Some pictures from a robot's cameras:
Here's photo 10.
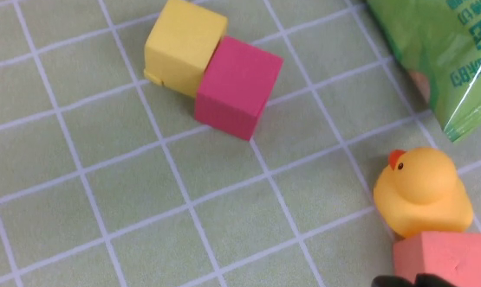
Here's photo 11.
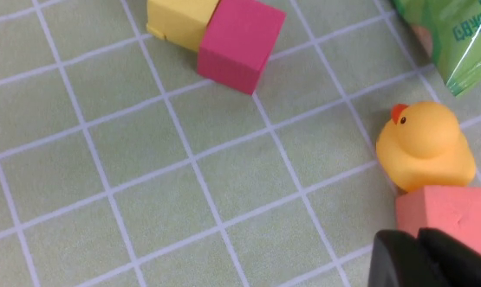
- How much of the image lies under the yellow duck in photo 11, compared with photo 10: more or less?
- More
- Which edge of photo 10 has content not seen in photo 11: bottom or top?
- Top
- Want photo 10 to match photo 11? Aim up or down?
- Down
